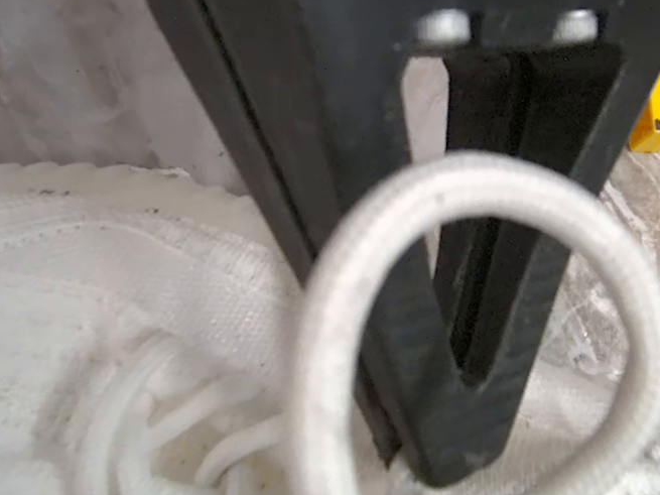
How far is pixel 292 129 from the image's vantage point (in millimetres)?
73

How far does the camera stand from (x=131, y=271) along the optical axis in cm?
15.0

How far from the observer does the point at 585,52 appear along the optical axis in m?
0.086

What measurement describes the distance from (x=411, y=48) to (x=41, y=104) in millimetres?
153

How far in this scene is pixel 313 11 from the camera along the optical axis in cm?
6.2

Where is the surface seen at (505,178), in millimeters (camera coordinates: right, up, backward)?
(19, 7, -70)

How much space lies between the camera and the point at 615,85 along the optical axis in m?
0.085

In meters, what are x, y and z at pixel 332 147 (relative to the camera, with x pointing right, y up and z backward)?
(0.001, 0.010, -0.069)

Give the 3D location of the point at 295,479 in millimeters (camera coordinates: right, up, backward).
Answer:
(-3, -21, -70)

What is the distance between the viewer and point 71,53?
0.195 m

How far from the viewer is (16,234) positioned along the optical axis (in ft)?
0.502

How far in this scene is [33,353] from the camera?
0.475ft

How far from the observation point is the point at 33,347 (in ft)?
0.475
